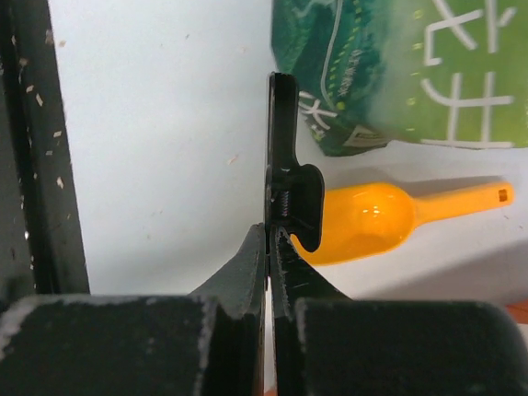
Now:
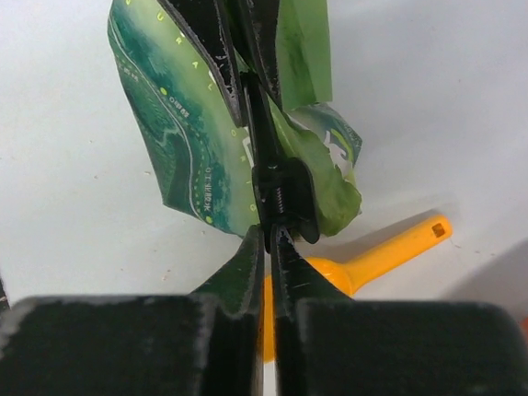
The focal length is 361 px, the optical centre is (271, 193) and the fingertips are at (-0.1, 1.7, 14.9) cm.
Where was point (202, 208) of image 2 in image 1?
[336, 93]
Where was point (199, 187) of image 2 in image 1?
[338, 69]
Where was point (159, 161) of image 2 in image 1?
[283, 35]
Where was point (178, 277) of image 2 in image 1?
[245, 165]
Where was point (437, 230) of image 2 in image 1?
[501, 195]
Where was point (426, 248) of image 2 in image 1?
[486, 208]
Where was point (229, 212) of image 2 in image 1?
[373, 101]
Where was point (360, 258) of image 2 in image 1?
[429, 197]
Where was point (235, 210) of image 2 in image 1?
[380, 102]
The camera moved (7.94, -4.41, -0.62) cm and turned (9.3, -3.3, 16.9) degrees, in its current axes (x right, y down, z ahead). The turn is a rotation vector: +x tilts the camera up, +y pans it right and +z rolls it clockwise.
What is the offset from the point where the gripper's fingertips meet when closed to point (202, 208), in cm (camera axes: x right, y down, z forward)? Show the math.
Same point in image 1: (336, 93)
Lens distortion: small
Corrected for the turn = (336, 93) rotated by (-9.3, 3.3, -16.9) degrees = (332, 135)
Parallax in x = 332 - 202 = 130 px
Pixels from centre = 332 - 271 = 61 px
Depth = (focal length * move right - pixels from centre * move ahead) / parallax = (361 * 7.94 - 61 * (-0.62)) / 130 = (2866.34 - (-37.82)) / 130 = 2904.16 / 130 = 22.3 cm
Right of the camera = (x - centre x) * depth / focal length = (202 - 271) * 22.3 / 361 = -4.3 cm
Down from the camera = (y - centre y) * depth / focal length = (208 - 193) * 22.3 / 361 = 0.9 cm
From the fingertips = (right, down, depth) - fingertips = (-4.3, 0.9, 22.3) - (-0.1, 1.7, 14.9) = (-4.2, -0.8, 7.4) cm
Between the fingers? no
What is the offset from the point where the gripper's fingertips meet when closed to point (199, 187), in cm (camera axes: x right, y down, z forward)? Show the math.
Same point in image 1: (338, 69)
Lens distortion: small
Corrected for the turn = (338, 69) rotated by (-9.3, 3.3, -16.9) degrees = (327, 114)
Parallax in x = 327 - 199 = 128 px
Pixels from centre = 327 - 271 = 56 px
Depth = (focal length * move right - pixels from centre * move ahead) / parallax = (361 * 7.94 - 56 * (-0.62)) / 128 = (2866.34 - (-34.72)) / 128 = 2901.06 / 128 = 22.7 cm
Right of the camera = (x - centre x) * depth / focal length = (199 - 271) * 22.7 / 361 = -4.5 cm
Down from the camera = (y - centre y) * depth / focal length = (187 - 193) * 22.7 / 361 = -0.4 cm
From the fingertips = (right, down, depth) - fingertips = (-4.5, -0.4, 22.7) - (-0.1, 1.7, 14.9) = (-4.4, -2.1, 7.8) cm
Between the fingers? no
